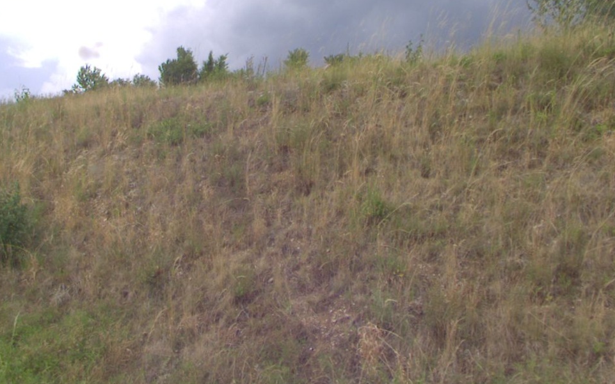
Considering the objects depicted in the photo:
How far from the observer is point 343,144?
804cm

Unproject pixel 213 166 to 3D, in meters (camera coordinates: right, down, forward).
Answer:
(-1.34, -0.35, 8.84)

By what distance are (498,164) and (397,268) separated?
1847 millimetres

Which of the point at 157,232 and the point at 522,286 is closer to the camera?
the point at 522,286

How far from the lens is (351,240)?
6797 mm

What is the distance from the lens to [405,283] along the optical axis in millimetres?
6161

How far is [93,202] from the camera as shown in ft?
30.3

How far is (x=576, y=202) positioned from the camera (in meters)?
6.37

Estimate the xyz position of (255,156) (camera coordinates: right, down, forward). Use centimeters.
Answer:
(-74, -48, 881)

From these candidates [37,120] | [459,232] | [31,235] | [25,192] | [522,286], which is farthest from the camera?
[37,120]

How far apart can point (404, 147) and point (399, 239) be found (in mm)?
1719

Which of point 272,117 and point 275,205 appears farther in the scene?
point 272,117

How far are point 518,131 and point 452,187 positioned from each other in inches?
38.7

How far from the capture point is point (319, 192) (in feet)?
25.2

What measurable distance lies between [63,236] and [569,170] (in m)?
6.32

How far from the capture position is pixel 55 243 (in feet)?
27.6

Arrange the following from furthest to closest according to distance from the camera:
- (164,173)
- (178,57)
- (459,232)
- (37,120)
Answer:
(178,57)
(37,120)
(164,173)
(459,232)

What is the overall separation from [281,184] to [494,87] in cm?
313

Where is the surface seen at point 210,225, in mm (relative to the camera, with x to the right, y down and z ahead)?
(-1210, 403, 7705)

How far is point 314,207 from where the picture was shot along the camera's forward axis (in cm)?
749

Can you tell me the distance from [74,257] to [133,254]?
0.94m

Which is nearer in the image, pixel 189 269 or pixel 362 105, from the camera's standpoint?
pixel 189 269

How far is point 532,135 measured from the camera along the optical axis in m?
7.40
